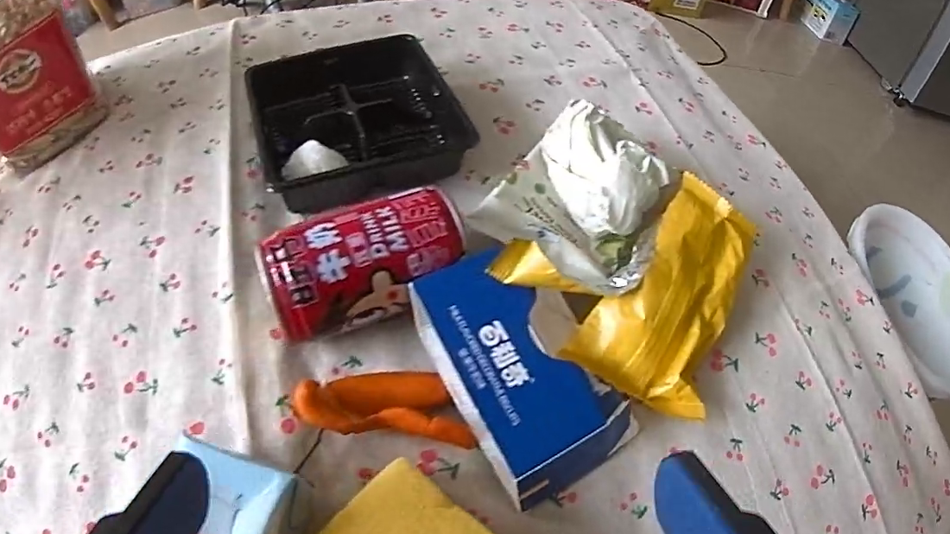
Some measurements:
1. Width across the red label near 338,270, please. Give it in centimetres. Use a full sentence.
The physical width of the red label near 338,270 comes out to 5.0cm.
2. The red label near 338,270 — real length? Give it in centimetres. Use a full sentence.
Taking its longest dimension, the red label near 338,270 measures about 8.1cm.
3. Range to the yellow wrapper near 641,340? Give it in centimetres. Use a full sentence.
The yellow wrapper near 641,340 appears at a camera distance of 22.3cm.
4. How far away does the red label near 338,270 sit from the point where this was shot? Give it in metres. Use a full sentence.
Measured from the camera, the red label near 338,270 is 0.208m away.
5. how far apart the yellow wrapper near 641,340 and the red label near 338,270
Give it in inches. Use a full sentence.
Going straight from the yellow wrapper near 641,340 to the red label near 338,270 covers 5.3in.
